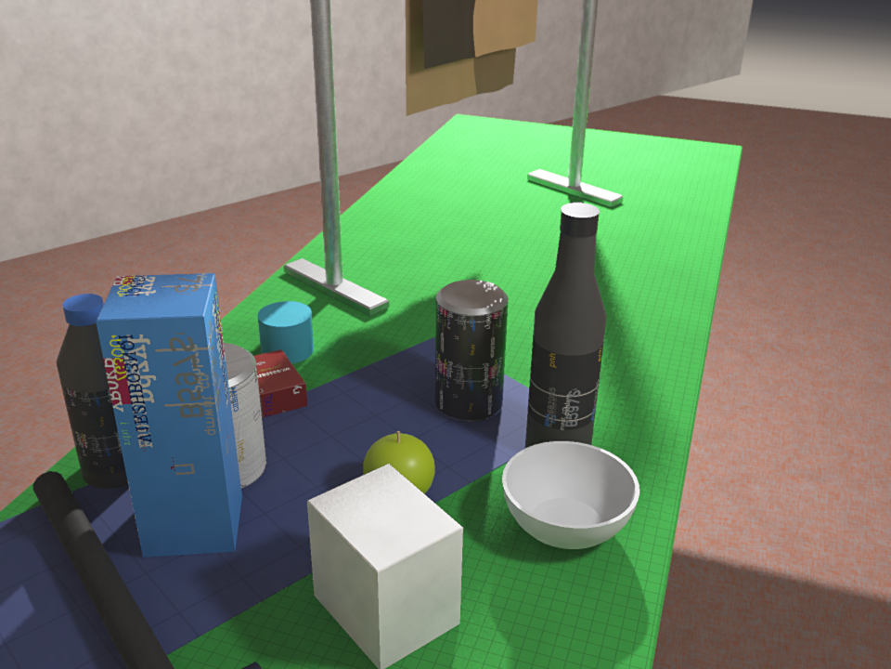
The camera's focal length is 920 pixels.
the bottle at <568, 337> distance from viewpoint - 75 cm
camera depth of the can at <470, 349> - 82 cm
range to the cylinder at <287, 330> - 94 cm
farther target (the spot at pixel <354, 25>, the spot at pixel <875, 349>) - the spot at pixel <354, 25>
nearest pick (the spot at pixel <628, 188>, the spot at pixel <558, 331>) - the spot at pixel <558, 331>
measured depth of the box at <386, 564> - 58 cm
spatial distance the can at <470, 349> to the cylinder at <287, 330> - 22 cm
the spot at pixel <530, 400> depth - 81 cm
